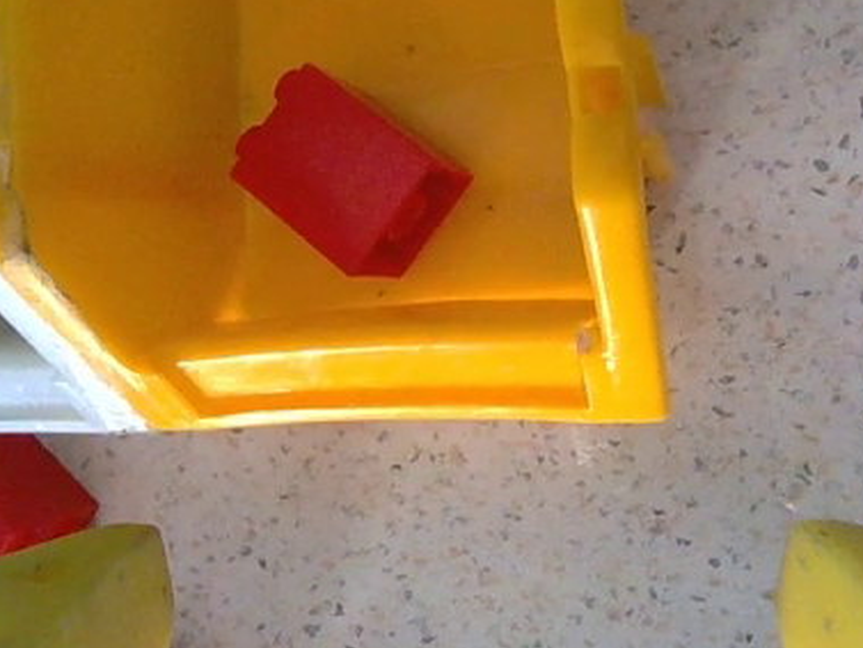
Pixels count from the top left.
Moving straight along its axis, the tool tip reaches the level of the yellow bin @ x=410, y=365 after 8.3 centimeters.
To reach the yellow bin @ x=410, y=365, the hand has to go left.
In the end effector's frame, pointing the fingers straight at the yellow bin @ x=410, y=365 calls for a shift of 1.2 centimeters to the left and 3.2 centimeters down.
